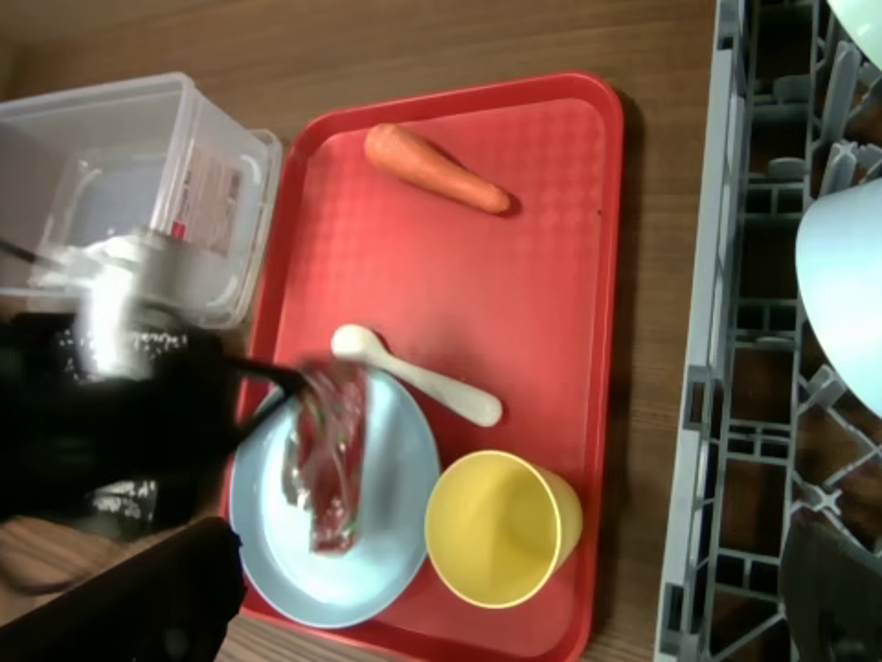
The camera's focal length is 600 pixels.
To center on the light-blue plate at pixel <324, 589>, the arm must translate left.
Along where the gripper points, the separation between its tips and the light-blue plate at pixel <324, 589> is 23.9 centimetres.
